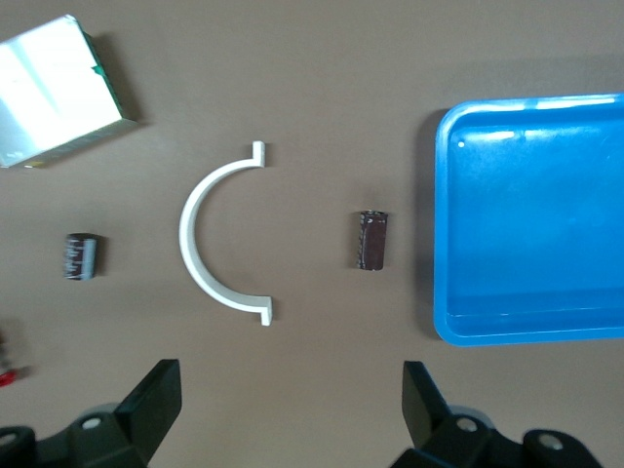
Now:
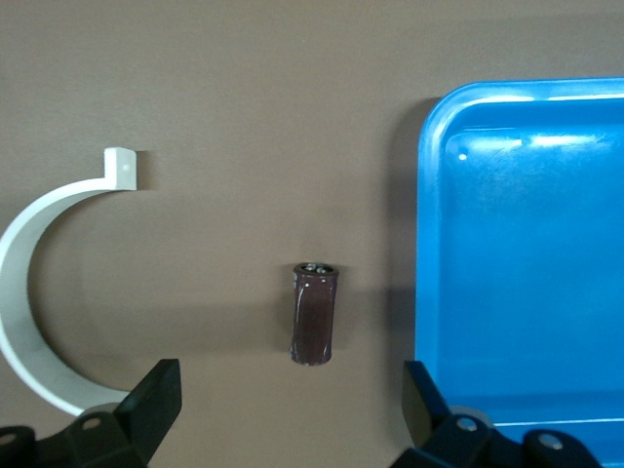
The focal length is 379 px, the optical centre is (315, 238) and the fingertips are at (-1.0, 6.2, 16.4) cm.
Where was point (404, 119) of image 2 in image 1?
[425, 122]
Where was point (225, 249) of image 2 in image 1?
[317, 202]
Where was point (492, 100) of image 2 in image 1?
[479, 111]
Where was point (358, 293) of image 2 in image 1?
[398, 229]
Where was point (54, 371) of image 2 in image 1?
[212, 281]
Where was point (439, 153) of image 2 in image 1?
[447, 142]
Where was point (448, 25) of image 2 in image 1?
[453, 66]
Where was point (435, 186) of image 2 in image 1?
[445, 163]
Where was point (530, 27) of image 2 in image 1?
[502, 66]
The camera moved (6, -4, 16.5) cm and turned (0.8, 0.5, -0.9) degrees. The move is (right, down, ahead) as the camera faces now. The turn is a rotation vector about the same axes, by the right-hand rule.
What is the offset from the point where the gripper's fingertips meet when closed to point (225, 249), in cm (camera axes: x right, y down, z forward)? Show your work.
Same point in image 1: (317, 202)
Lens distortion: small
With the camera's turn undone = (317, 202) rotated by (-0.8, -0.5, 0.9) degrees = (314, 207)
Parallax in x = 314 − 225 = 89 px
Pixels from centre = 314 − 315 = -1 px
Depth = (focal length × move right − pixels from centre × move ahead) ÷ parallax = (379 × 6 − (-1) × 16.5) ÷ 89 = (2274 − (-16.5)) ÷ 89 = 2290.5 ÷ 89 = 25.7 cm
Right of the camera = (x − centre x) × depth ÷ focal length = (225 − 315) × 25.7 ÷ 379 = -6.1 cm
Down from the camera = (y − centre y) × depth ÷ focal length = (249 − 238) × 25.7 ÷ 379 = 0.7 cm
Offset = (right, down, depth) − fingertips = (-6.1, 0.7, 25.7) − (-1.0, 6.2, 16.4) = (-5.1, -5.5, 9.3) cm
Between the fingers? no
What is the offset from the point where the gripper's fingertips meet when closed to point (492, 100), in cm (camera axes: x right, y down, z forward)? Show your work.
Same point in image 1: (479, 111)
Lens distortion: small
With the camera's turn undone = (479, 111) rotated by (-0.8, -0.5, 0.9) degrees = (476, 120)
Parallax in y = 120 − 100 = 20 px
Pixels from centre = 120 − 238 = -118 px
Depth = (focal length × move down − pixels from centre × move ahead) ÷ parallax = (379 × (-4) − (-118) × 16.5) ÷ 20 = (-1516 − (-1947)) ÷ 20 = 431 ÷ 20 = 21.6 cm
Right of the camera ≈ 10.2 cm
Down from the camera ≈ -7.9 cm
Offset = (right, down, depth) − fingertips = (10.2, -7.9, 21.6) − (-1.0, 6.2, 16.4) = (11.2, -14.1, 5.2) cm
Between the fingers? no
